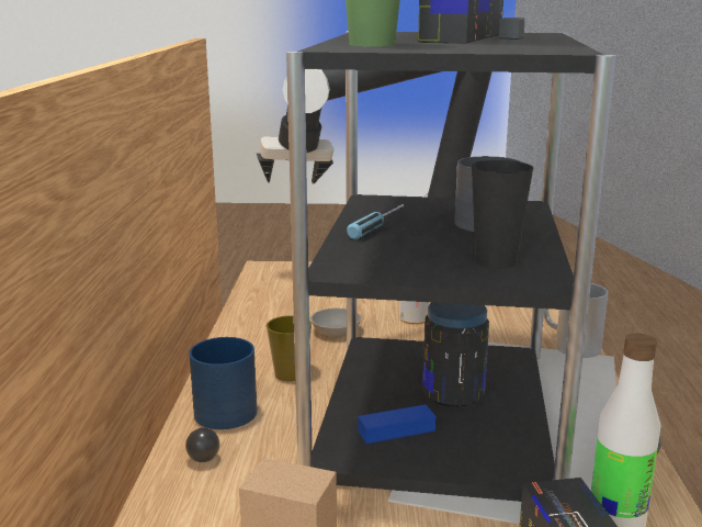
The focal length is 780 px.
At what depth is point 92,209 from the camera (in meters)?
0.966

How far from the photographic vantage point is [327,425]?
3.386 ft

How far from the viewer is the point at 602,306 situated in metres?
1.235

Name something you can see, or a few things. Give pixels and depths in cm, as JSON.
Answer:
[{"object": "screwdriver", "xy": [368, 224], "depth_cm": 100.0}, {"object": "bottle", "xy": [629, 438], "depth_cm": 78.5}, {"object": "block", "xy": [396, 424], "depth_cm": 99.6}, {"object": "mug", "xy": [223, 383], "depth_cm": 103.6}]

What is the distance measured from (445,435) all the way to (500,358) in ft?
0.812

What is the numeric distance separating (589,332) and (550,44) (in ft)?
1.752

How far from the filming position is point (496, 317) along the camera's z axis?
1.416 metres

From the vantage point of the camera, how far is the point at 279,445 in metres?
1.023

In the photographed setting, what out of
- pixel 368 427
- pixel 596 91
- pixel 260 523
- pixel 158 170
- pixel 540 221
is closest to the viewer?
pixel 596 91

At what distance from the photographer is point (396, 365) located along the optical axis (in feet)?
3.926

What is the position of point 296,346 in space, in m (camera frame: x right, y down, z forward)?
(-0.061, 0.093, 0.873)

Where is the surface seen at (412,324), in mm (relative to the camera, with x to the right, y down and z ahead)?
(110, 108, 1388)

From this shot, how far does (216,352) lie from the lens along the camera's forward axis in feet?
3.646

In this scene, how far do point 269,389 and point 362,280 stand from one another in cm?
37.7

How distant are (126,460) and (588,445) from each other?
25.07 inches

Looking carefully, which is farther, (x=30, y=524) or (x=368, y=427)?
(x=368, y=427)

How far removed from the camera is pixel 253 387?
107.5 cm

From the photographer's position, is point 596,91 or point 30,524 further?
point 30,524
